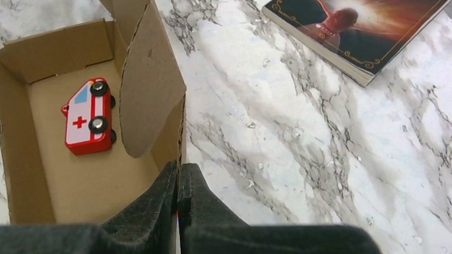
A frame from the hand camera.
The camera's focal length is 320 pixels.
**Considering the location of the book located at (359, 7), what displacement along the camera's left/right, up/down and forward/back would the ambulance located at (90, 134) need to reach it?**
27.9 cm to the right, then 14.6 cm up, then 10.2 cm forward

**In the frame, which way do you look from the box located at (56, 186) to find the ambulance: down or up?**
up

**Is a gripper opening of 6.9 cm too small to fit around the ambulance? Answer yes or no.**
no

